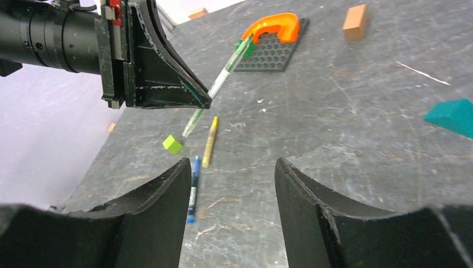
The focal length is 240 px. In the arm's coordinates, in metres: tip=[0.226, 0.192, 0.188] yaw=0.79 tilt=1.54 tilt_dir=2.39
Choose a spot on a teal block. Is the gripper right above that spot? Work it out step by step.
Teal block: at (450, 114)
Going straight down, the gripper lands at: (319, 230)
Error right in the image ≈ 0.156 m
Error up in the image ≈ 0.083 m
Image right, in the arm's axes = (cos(yaw), sin(yaw)) = (cos(0.79), sin(0.79)) = (0.704, 0.710)
Image up, in the arm's axes = (-sin(yaw), cos(yaw)) = (-0.710, 0.704)
Move = error right × image right + error up × image up = 0.156 × (0.704, 0.710) + 0.083 × (-0.710, 0.704) = (0.051, 0.169) m
New position = tip + move = (0.226, 0.192) + (0.051, 0.169) = (0.277, 0.361) m
Length of the move = √(0.051² + 0.169²) = 0.177 m
Lined up (within 0.02 m)? 0.177 ≥ 0.02, so no
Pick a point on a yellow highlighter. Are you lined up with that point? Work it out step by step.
Yellow highlighter: at (211, 139)
Going straight down, the gripper lands at: (319, 230)
Error right in the image ≈ -0.159 m
Error up in the image ≈ 0.179 m
Image right, in the arm's axes = (cos(yaw), sin(yaw)) = (cos(0.79), sin(0.79)) = (0.704, 0.710)
Image up, in the arm's axes = (-sin(yaw), cos(yaw)) = (-0.710, 0.704)
Move = error right × image right + error up × image up = -0.159 × (0.704, 0.710) + 0.179 × (-0.710, 0.704) = (-0.239, 0.013) m
New position = tip + move = (0.226, 0.192) + (-0.239, 0.013) = (-0.013, 0.205) m
Length of the move = √((-0.239)² + 0.013²) = 0.239 m
Lined up (within 0.02 m)? 0.239 ≥ 0.02, so no
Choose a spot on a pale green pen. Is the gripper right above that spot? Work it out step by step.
Pale green pen: at (237, 56)
Going straight down, the gripper lands at: (319, 230)
Error right in the image ≈ -0.009 m
Error up in the image ≈ 0.137 m
Image right, in the arm's axes = (cos(yaw), sin(yaw)) = (cos(0.79), sin(0.79)) = (0.704, 0.710)
Image up, in the arm's axes = (-sin(yaw), cos(yaw)) = (-0.710, 0.704)
Move = error right × image right + error up × image up = -0.009 × (0.704, 0.710) + 0.137 × (-0.710, 0.704) = (-0.104, 0.090) m
New position = tip + move = (0.226, 0.192) + (-0.104, 0.090) = (0.122, 0.282) m
Length of the move = √((-0.104)² + 0.090²) = 0.138 m
Lined up (within 0.02 m)? 0.138 ≥ 0.02, so no
